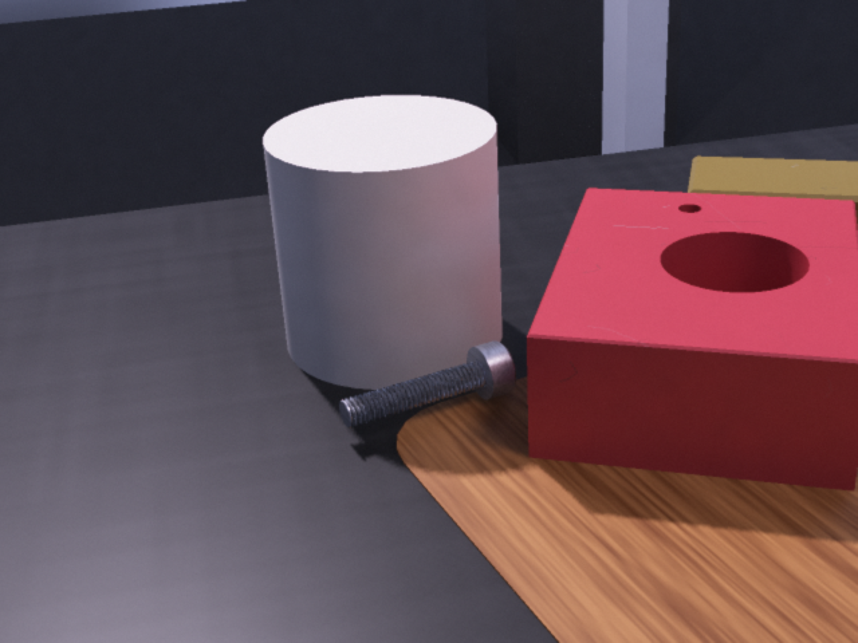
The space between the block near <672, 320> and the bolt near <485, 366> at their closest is 0.6cm.
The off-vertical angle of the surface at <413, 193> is 0°.
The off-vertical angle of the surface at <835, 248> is 90°.
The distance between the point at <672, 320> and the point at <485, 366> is 4.3cm.
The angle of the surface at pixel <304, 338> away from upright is 0°.
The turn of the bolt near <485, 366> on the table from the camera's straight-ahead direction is 65°.
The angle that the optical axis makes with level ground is 27°.
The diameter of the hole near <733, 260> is 2.9cm.
